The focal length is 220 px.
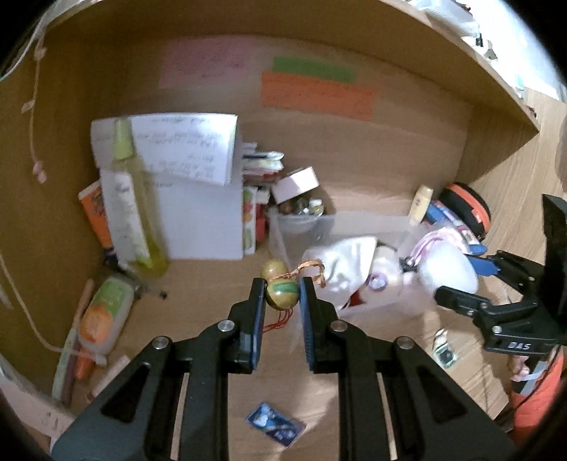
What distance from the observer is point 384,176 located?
0.428 meters

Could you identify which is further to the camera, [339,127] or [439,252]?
[339,127]

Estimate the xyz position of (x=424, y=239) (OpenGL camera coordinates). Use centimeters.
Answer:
(21.4, -1.5, -28.2)

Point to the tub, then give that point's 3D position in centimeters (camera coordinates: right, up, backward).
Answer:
[447,270], at (15.0, -3.7, -15.5)

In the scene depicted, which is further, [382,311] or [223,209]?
[223,209]

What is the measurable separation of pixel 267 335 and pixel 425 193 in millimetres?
435

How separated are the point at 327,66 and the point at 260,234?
308 millimetres

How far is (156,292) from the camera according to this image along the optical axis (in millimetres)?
247

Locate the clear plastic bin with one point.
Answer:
(284,227)

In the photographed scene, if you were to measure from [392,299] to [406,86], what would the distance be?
0.399 meters

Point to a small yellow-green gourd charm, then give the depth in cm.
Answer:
[282,293], 10.8 cm

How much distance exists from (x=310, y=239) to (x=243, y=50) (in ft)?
1.072

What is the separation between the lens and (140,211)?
0.723 feet

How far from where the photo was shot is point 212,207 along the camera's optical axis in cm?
27.3

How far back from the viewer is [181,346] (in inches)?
2.64

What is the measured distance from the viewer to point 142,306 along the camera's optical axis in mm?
228

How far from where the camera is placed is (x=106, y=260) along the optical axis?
0.852 ft

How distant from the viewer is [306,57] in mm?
275

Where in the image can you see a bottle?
[129,199]

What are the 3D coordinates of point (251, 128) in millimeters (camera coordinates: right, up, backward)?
(-54, 170, -339)

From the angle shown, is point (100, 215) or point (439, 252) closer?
point (439, 252)
